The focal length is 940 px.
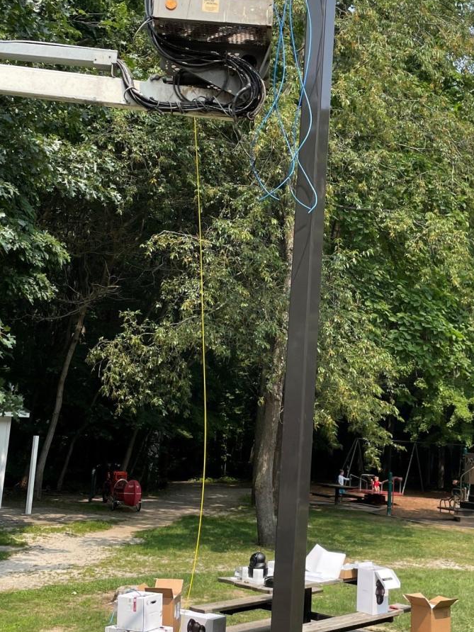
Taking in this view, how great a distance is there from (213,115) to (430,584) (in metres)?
8.63

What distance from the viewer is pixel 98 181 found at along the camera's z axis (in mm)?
13139

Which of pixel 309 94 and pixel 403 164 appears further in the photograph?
pixel 403 164

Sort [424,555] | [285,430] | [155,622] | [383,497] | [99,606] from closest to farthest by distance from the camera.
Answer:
[285,430] < [155,622] < [99,606] < [424,555] < [383,497]

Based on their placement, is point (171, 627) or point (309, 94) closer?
point (309, 94)

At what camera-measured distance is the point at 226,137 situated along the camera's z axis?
50.5 feet

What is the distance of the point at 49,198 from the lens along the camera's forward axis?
18.8 metres

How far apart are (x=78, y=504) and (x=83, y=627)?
14.3 metres

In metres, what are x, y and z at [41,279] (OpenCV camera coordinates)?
(-2.69, -0.51, 13.14)

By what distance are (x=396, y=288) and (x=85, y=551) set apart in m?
8.55

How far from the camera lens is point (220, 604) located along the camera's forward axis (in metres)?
8.55

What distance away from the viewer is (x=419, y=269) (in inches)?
640

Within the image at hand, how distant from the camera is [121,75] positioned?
4.82 m

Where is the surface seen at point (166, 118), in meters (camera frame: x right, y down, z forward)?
(-1.18, -3.32, 15.76)

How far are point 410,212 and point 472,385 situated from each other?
1442 cm

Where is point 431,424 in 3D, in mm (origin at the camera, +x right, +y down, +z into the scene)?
(6453, 3609, 30848)

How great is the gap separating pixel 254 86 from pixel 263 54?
170mm

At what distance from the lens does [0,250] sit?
12.0m

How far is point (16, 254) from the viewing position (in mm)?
13057

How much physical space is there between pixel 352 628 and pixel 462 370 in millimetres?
12194

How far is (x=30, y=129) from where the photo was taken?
11.9 metres

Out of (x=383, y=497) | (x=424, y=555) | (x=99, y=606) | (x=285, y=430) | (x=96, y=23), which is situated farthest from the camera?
(x=383, y=497)
